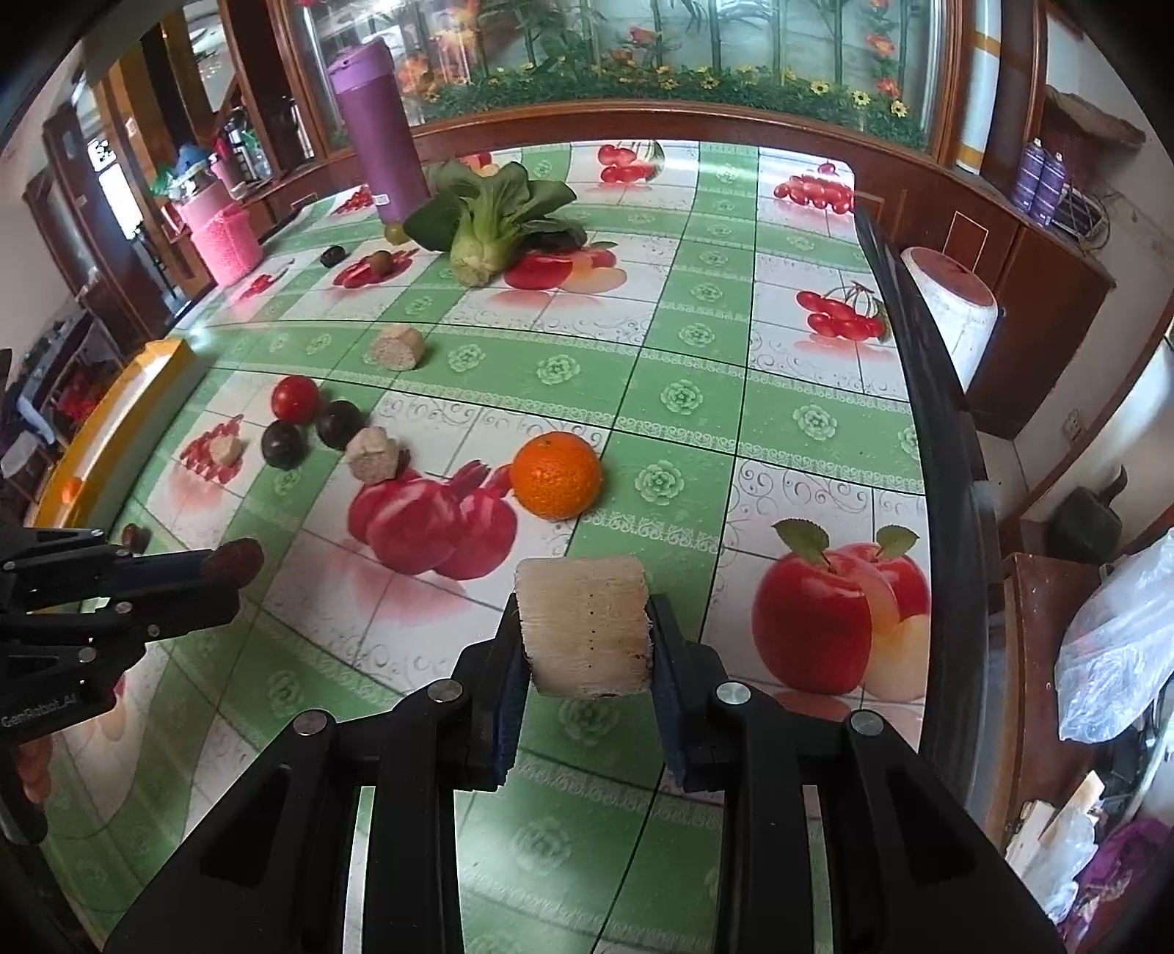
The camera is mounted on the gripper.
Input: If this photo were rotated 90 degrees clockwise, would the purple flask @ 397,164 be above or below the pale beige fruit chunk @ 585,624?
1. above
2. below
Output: 1.
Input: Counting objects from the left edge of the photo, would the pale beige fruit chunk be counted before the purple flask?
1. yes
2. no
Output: 2.
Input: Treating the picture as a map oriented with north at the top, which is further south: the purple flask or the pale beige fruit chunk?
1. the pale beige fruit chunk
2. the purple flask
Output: 1.
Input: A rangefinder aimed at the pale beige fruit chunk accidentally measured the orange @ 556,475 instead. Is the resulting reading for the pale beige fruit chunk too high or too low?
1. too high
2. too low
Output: 1.
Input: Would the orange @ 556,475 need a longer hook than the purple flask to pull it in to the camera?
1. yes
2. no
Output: 2.
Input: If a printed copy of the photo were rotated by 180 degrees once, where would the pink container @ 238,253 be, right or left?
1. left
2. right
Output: 2.
